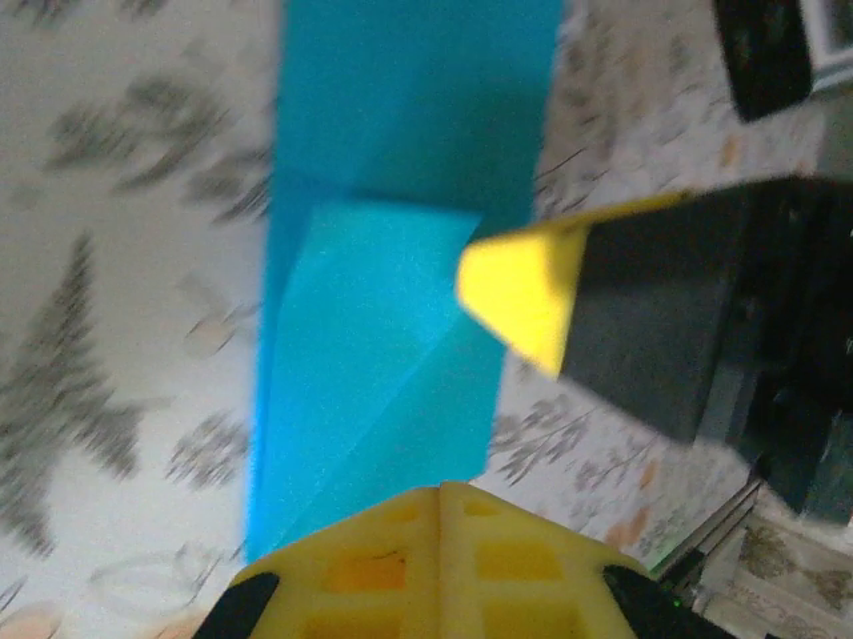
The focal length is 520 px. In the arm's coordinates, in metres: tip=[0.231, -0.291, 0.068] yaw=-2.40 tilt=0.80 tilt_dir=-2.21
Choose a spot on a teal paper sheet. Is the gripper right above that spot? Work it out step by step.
Teal paper sheet: pixel (413, 100)
Where the gripper would land: (285, 412)
Offset right in the picture ≈ 0.043 m
Offset up in the picture ≈ 0.074 m
Picture right, in the arm's axes = (cos(yaw), sin(yaw)) = (cos(-2.40), sin(-2.40)) = (-0.737, -0.675)
Picture up, in the arm's axes = (-sin(yaw), cos(yaw)) = (0.675, -0.737)
Move = offset right × picture right + offset up × picture up = 0.043 × (-0.737, -0.675) + 0.074 × (0.675, -0.737) = (0.018, -0.084) m
New position = tip + move = (0.231, -0.291) + (0.018, -0.084) = (0.249, -0.375) m
Distance to move = √(0.018² + (-0.084)²) = 0.086 m
Lined up (within 0.02 m)? 0.086 ≥ 0.02, so no
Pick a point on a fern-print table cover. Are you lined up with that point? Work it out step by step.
Fern-print table cover: pixel (137, 100)
Where the gripper would land: (285, 412)
Offset right in the picture ≈ -0.022 m
Offset up in the picture ≈ 0.072 m
Picture right, in the arm's axes = (cos(yaw), sin(yaw)) = (cos(-2.40), sin(-2.40)) = (-0.737, -0.675)
Picture up, in the arm's axes = (-sin(yaw), cos(yaw)) = (0.675, -0.737)
Move = offset right × picture right + offset up × picture up = -0.022 × (-0.737, -0.675) + 0.072 × (0.675, -0.737) = (0.065, -0.038) m
New position = tip + move = (0.231, -0.291) + (0.065, -0.038) = (0.296, -0.329) m
Distance to move = √(0.065² + (-0.038)²) = 0.075 m
Lined up (within 0.02 m)? 0.075 ≥ 0.02, so no
